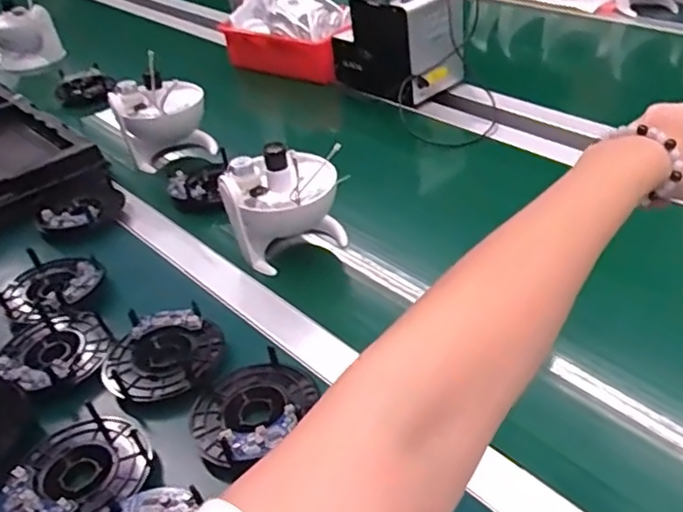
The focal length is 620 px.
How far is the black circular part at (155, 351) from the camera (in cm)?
54.9
